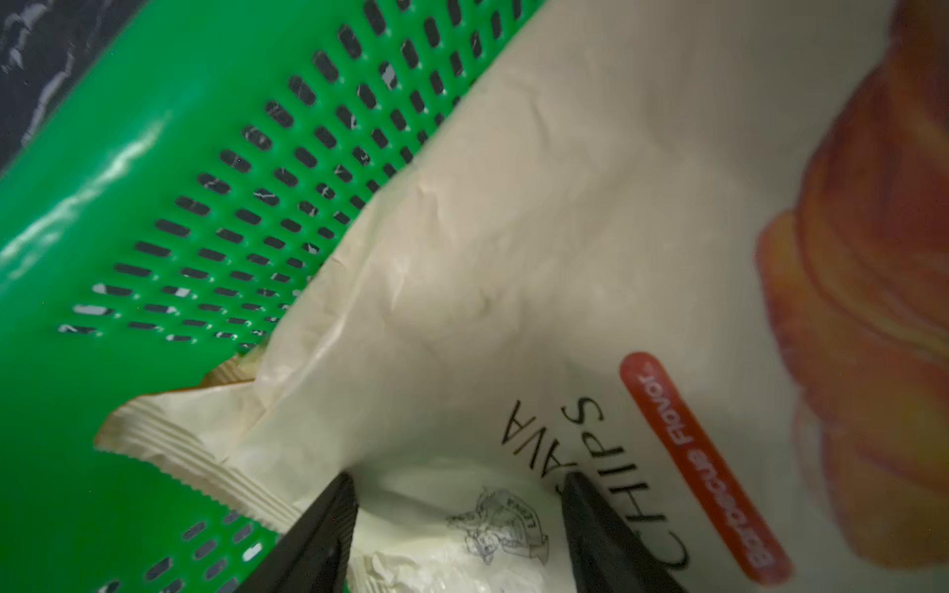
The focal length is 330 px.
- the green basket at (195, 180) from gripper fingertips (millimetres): 102
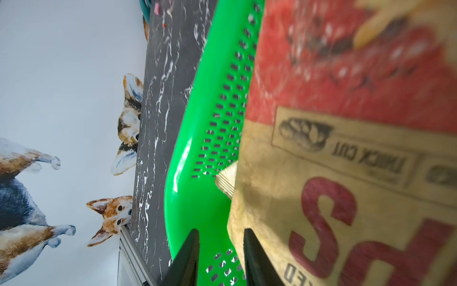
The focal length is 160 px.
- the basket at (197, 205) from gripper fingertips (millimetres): 75
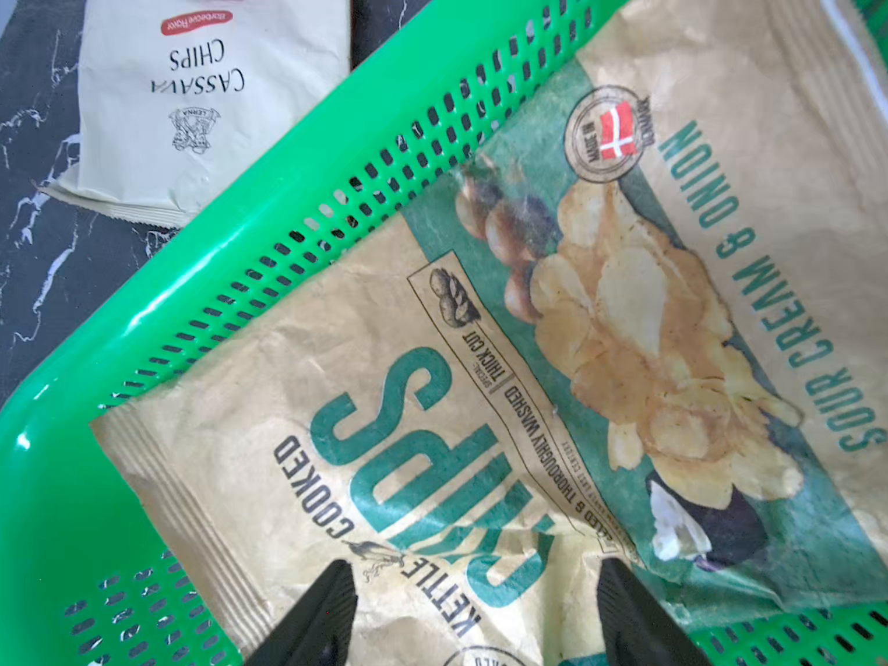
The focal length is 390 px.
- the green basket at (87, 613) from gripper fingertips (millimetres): 177
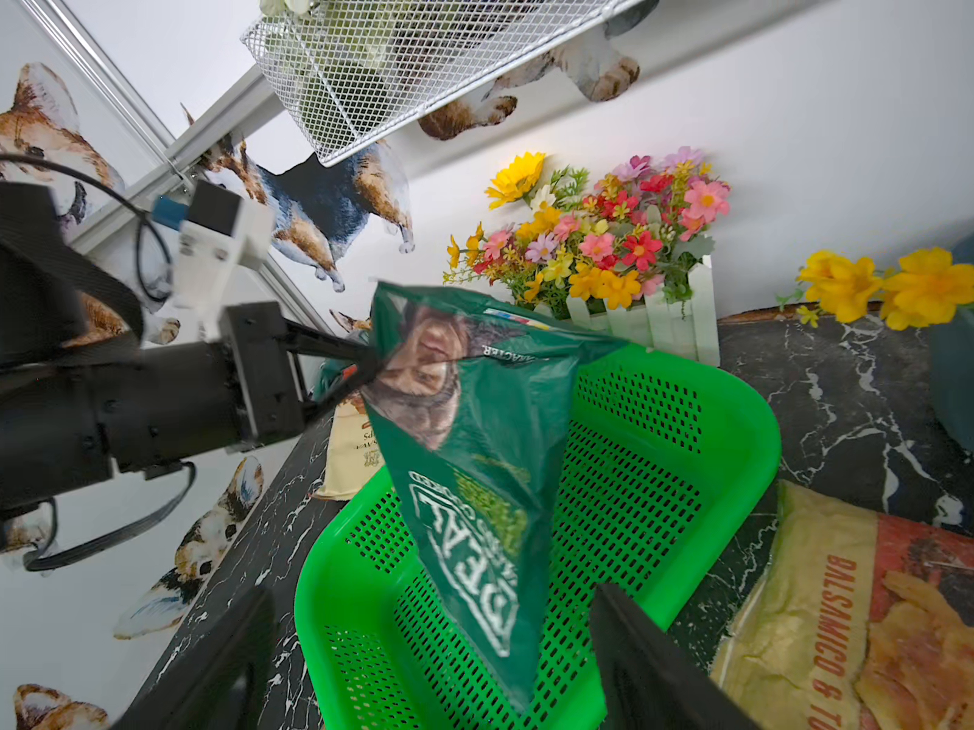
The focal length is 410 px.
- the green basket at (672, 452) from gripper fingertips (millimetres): 362
